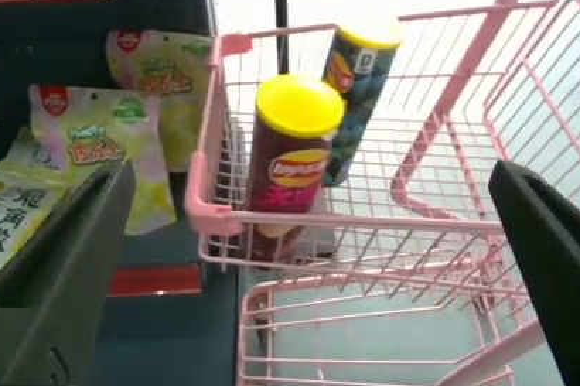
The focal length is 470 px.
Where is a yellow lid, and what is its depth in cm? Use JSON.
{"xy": [299, 103], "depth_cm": 35.5}
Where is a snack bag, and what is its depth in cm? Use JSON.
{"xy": [92, 123], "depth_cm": 56.7}
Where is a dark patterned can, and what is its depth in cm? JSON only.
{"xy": [365, 45], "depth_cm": 44.4}
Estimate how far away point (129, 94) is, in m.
0.557
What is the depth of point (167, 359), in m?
0.947
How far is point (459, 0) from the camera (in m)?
2.300
